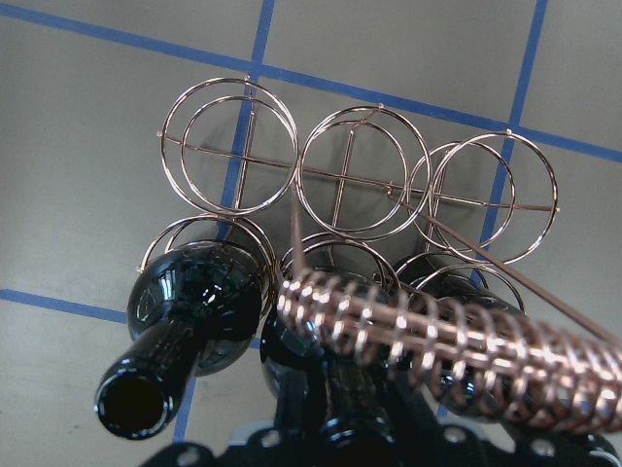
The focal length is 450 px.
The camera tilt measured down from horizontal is 84°.
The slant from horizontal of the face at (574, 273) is 0°.
